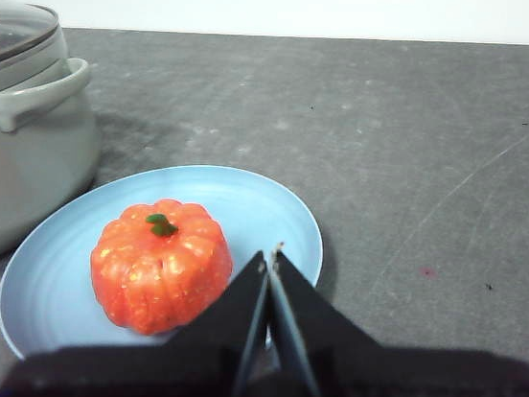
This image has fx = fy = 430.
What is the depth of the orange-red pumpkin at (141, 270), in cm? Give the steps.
True size ~ 7.6 cm
Endpoints: (93, 287), (226, 243)
Apparent size = sqrt((226 - 93)**2 + (287 - 243)**2) = 140 px
Depth = focal length * true size / apparent size = 430 * 7.6 / 140 = 23.3 cm
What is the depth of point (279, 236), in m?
0.311
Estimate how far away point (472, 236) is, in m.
0.313
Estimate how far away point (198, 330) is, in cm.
8.4
